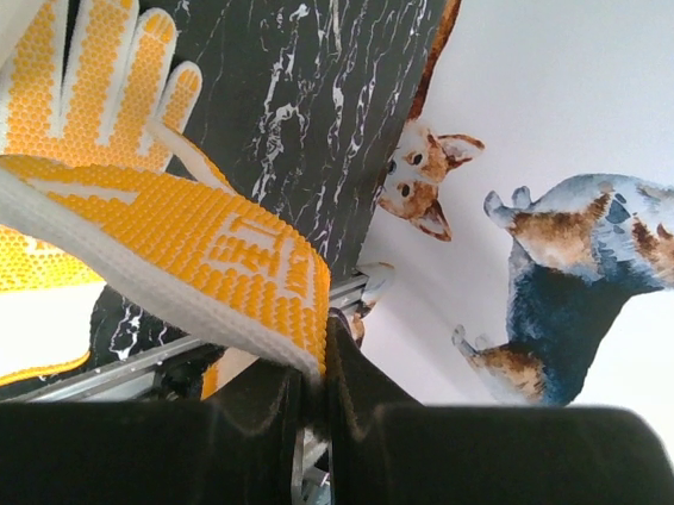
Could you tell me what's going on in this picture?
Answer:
A black gripper is holding a white work glove covered in yellow-orange dots, and another similar glove lies on a dark, veined surface. Behind them is a pale wall decorated with watercolour-style pictures of dogs.
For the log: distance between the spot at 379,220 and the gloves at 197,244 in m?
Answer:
About 0.611 metres
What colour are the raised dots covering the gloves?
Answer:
The dots are a bright yellow-orange.
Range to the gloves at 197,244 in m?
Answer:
About 0.123 metres
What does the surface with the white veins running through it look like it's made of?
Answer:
Marble or a marble-look material
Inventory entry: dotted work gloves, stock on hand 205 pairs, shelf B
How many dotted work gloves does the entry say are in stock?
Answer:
205 pairs
